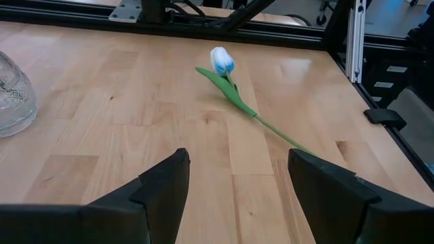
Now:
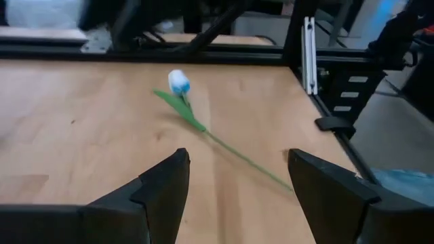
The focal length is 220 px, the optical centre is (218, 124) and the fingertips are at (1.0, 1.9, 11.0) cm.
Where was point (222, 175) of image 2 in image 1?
[279, 163]
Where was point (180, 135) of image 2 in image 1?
[229, 120]
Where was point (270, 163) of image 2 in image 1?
[325, 153]
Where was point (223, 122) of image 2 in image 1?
[270, 107]
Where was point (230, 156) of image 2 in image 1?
[285, 144]
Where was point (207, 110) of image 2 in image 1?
[252, 93]
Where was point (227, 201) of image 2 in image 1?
[289, 192]
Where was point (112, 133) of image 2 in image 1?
[157, 112]
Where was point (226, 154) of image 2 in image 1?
[279, 141]
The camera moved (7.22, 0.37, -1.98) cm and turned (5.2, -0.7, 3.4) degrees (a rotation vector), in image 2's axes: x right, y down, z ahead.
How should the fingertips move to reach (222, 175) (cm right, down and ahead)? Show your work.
In image 1: (279, 163)
Lens distortion: small
Corrected for the turn = (279, 163) rotated by (-5.2, 0.7, -3.4) degrees = (286, 180)
Parallax in x = 286 - 222 = 64 px
Pixels from centre = 286 - 218 = 68 px
Depth = (focal length · move right - pixels from centre · move ahead) / parallax = (220 · 7.22 - 68 · (-1.98)) / 64 = (1588.4 - (-134.64)) / 64 = 1723.04 / 64 = 26.9 cm
Right of the camera = (x - centre x) · depth / focal length = (222 - 218) · 26.9 / 220 = 0.5 cm
Down from the camera = (y - centre y) · depth / focal length = (175 - 124) · 26.9 / 220 = 6.2 cm
From the fingertips = (right, down, depth) - fingertips = (0.5, 6.2, 26.9) - (1.0, 1.9, 11.0) = (-0.5, 4.3, 15.9) cm
Is that point where the fingertips would close? no
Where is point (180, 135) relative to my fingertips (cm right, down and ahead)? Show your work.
In image 1: (229, 120)
Lens distortion: small
Corrected for the turn = (229, 120) rotated by (-5.2, 0.7, -3.4) degrees = (232, 139)
Parallax in x = 232 - 180 = 52 px
Pixels from centre = 232 - 218 = 14 px
Depth = (focal length · move right - pixels from centre · move ahead) / parallax = (220 · 7.22 - 14 · (-1.98)) / 52 = (1588.4 - (-27.72)) / 52 = 1616.12 / 52 = 31.1 cm
Right of the camera = (x - centre x) · depth / focal length = (180 - 218) · 31.1 / 220 = -5.4 cm
Down from the camera = (y - centre y) · depth / focal length = (135 - 124) · 31.1 / 220 = 1.6 cm
From the fingertips = (right, down, depth) - fingertips = (-5.4, 1.6, 31.1) - (1.0, 1.9, 11.0) = (-6.4, -0.3, 20.1) cm
Is that point where the fingertips would close? no
